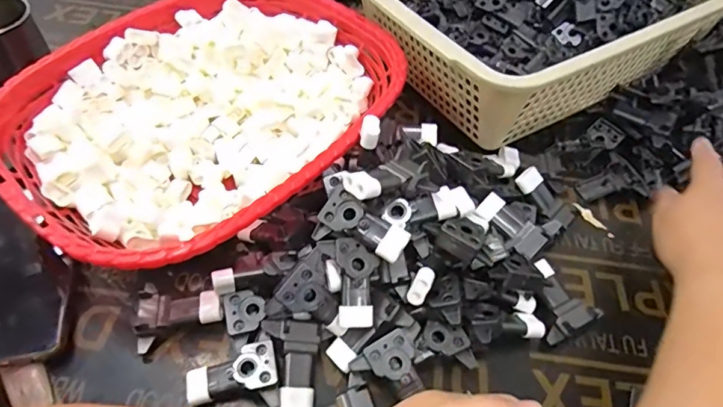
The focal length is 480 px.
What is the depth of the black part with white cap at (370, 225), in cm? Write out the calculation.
Endpoints: (327, 201), (401, 253)
True size: about 6.9 cm
Apparent size = sqrt((401 - 327)^2 + (253 - 201)^2) = 90 px
Distance = focal length * true size / apparent size = 480 * 6.9 / 90 = 36.8 cm
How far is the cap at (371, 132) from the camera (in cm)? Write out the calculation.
Endpoints: (374, 115), (366, 149)
True size: about 2.9 cm
Apparent size = sqrt((374 - 366)^2 + (149 - 115)^2) = 35 px
Distance = focal length * true size / apparent size = 480 * 2.9 / 35 = 39.8 cm
